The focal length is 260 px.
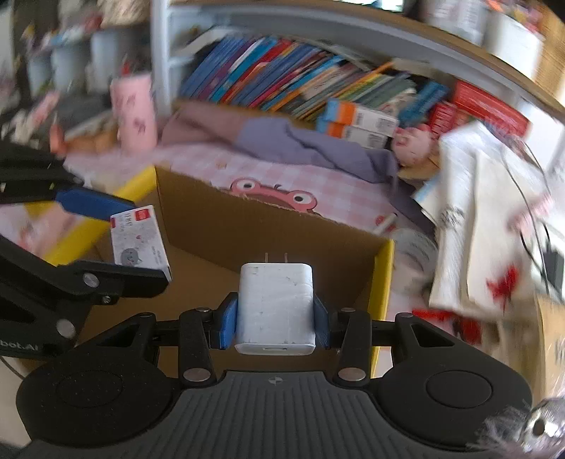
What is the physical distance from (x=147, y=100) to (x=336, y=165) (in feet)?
1.304

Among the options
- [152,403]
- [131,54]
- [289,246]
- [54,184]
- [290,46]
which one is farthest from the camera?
[131,54]

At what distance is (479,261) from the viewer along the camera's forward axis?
0.827ft

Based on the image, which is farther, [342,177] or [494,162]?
[342,177]

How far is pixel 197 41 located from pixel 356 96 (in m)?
0.392

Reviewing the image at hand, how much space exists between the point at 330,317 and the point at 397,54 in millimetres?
658

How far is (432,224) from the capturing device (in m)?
0.387

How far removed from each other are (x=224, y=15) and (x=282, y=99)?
40.9 centimetres

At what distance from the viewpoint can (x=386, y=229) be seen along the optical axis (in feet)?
1.245

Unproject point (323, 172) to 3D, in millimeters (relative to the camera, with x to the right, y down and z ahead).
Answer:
(94, -118, 484)

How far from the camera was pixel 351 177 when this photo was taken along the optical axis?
482mm

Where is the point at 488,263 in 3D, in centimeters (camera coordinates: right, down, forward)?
(27.3, 3.7, 25.0)

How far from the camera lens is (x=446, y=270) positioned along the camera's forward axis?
257 millimetres

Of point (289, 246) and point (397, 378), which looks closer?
point (397, 378)

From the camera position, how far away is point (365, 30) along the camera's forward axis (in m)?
0.470

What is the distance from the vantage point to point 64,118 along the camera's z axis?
49.6 cm

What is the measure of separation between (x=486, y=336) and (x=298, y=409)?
338mm

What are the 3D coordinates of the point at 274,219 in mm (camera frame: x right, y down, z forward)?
(1, -13, 223)

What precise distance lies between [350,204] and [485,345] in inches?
11.88

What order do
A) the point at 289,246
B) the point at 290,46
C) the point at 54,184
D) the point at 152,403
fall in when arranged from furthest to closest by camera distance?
the point at 290,46
the point at 289,246
the point at 54,184
the point at 152,403

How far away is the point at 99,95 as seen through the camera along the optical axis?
0.585 meters

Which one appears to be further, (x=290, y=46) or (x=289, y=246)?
(x=290, y=46)

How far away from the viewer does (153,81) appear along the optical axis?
21.19 inches
